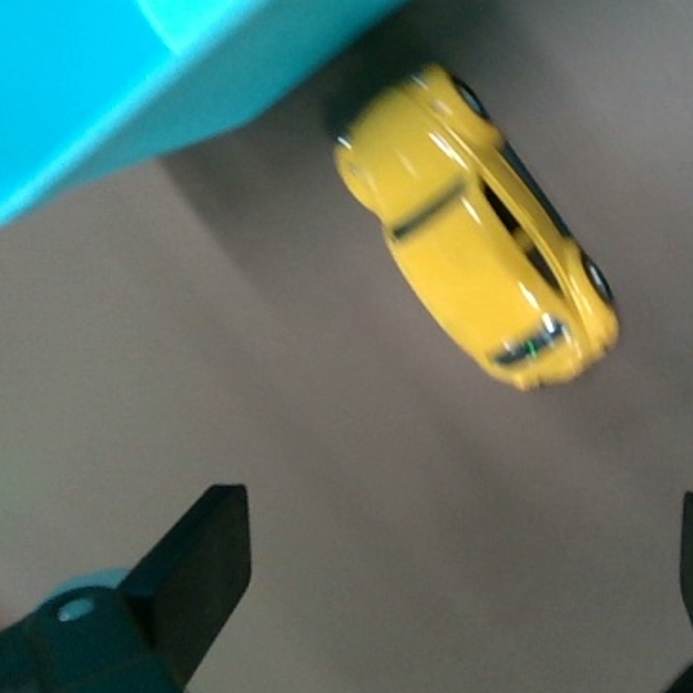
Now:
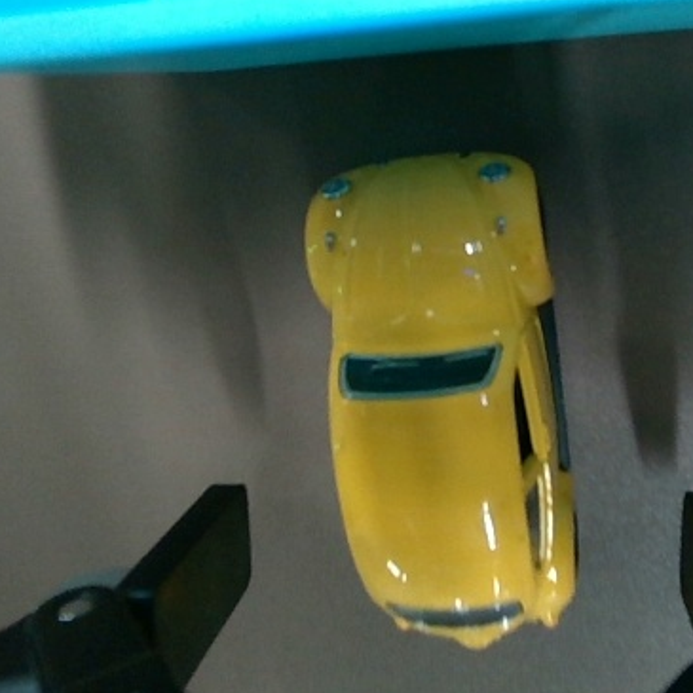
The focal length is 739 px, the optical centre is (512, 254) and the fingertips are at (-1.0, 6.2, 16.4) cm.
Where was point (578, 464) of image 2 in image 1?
[578, 233]
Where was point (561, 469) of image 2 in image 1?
[556, 239]
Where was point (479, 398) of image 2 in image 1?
[465, 207]
